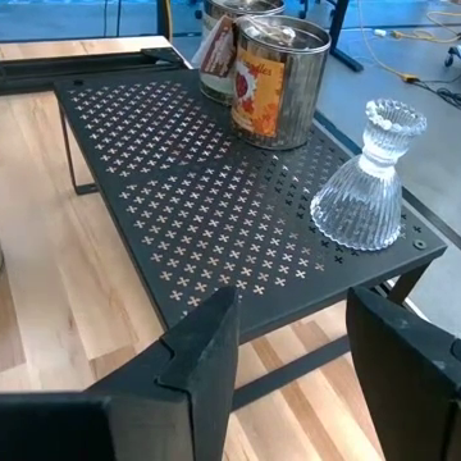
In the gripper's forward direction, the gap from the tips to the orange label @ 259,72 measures 25.0 cm.
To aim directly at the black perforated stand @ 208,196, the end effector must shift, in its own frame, down.
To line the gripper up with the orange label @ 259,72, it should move 1.2 cm left and 5.7 cm up.
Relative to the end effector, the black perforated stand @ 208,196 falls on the left.
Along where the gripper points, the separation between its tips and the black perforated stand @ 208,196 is 20.2 cm.
